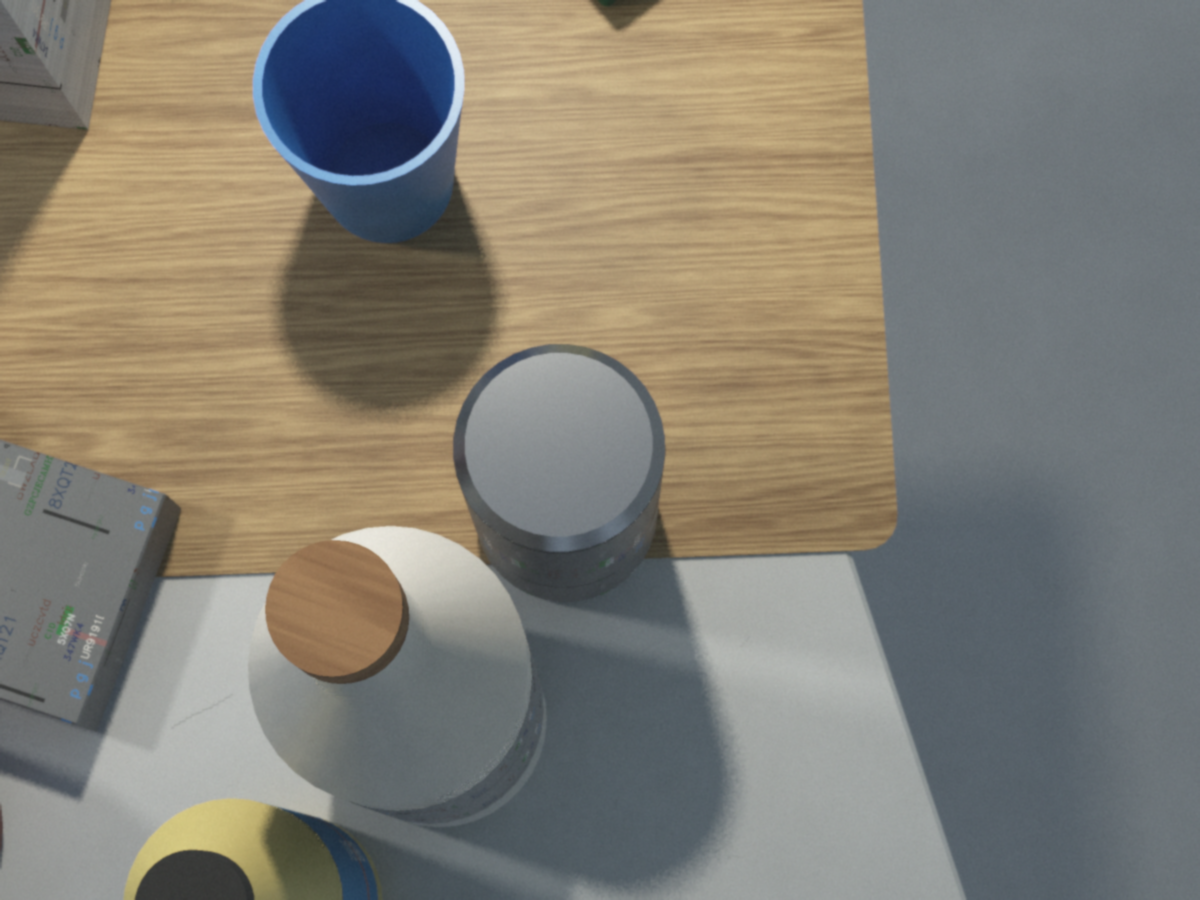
sensor-to-bottle @ x=398, y=677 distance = 49.6 centimeters
camera range to the cup @ x=365, y=110 = 78.1 centimeters
the can @ x=561, y=470 depth value = 64.5 centimeters
which nearer the spot at pixel x=422, y=707 or the spot at pixel x=452, y=513 = the spot at pixel x=422, y=707
